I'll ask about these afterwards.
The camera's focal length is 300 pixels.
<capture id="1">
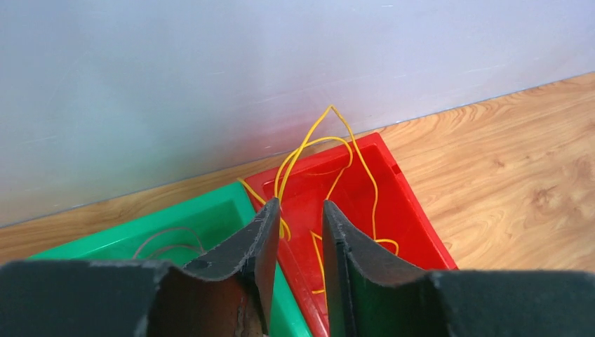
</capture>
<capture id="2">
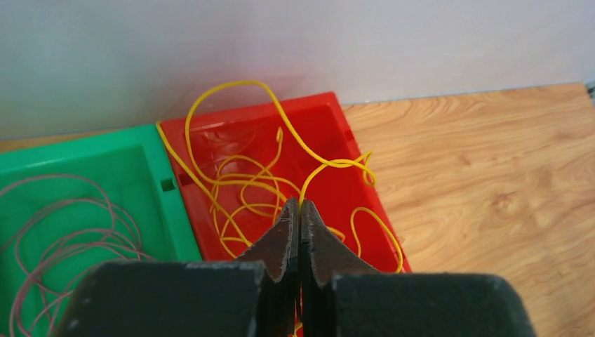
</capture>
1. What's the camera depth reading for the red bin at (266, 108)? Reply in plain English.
The red bin at (266, 108) sits about 0.196 meters away.
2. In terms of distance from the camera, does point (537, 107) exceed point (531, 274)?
yes
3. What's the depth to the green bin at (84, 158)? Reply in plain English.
Close to 0.149 meters.
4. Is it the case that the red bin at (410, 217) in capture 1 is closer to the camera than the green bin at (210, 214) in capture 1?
no
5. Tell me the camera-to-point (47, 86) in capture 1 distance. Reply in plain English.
It's about 0.124 meters away.
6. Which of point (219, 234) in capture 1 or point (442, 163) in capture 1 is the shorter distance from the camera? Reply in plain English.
Going with point (219, 234) in capture 1.
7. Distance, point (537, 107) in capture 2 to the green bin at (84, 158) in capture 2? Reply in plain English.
Around 0.592 meters.
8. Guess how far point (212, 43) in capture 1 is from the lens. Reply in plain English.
Looks like 0.138 meters.
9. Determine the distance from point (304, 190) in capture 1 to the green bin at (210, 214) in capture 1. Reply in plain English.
Just about 0.104 meters.
